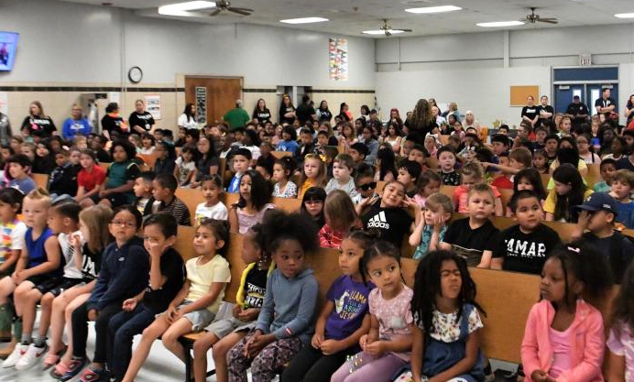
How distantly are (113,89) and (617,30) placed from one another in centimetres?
1182

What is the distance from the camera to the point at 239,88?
55.5ft

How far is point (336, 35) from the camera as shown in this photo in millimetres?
19465

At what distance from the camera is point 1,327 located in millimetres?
4794

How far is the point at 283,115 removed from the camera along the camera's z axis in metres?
17.0

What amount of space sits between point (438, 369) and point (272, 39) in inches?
608

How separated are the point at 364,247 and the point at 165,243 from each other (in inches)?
50.3

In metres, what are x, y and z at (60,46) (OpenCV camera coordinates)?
(-4.67, -2.63, 13.41)

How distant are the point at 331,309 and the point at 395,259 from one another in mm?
477

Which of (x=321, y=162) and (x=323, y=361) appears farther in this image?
(x=321, y=162)

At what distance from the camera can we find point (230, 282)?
12.9 feet

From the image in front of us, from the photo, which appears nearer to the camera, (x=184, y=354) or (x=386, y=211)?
(x=184, y=354)

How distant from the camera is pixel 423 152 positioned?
22.7 feet

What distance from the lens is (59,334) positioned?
435cm

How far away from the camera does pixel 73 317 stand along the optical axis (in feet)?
13.7

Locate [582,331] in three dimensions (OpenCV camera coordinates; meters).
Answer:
(0.98, 0.52, 2.58)

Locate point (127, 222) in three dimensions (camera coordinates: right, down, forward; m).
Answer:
(-1.06, 0.18, 4.09)

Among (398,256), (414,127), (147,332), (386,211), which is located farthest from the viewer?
(414,127)

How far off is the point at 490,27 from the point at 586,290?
16.1 metres

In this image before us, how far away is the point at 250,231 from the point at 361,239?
70 cm

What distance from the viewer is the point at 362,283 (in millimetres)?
3283

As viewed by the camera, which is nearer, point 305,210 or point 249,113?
point 305,210

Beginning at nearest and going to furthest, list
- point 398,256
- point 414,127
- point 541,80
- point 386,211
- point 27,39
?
point 398,256, point 386,211, point 414,127, point 27,39, point 541,80
